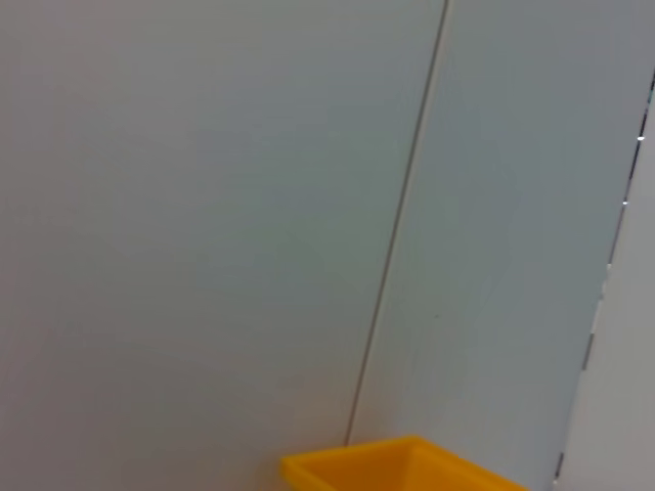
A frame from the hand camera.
Input: Give me the depth of the point at (417, 346). Use cm. Digits only.
Output: 47.7
Input: What's the distance between the point at (411, 215) and the point at (258, 350) in cm? Digits only.
Output: 15.2
Input: What distance is the point at (258, 350) from the camera at in cm? Digits only.
Output: 36.5
Input: Camera distance of the point at (427, 308) in cm? Digits only.
Output: 47.7
Input: Answer this for the image: the point at (328, 258) closer to the camera than the point at (70, 421)? Yes or no?
Output: no
Input: Quick check: how far is the point at (427, 308) from the point at (417, 346) in cm? Digits only.
Output: 3.0
Input: The point at (160, 57) or the point at (411, 215): which one is farther away from the camera?
Output: point at (411, 215)
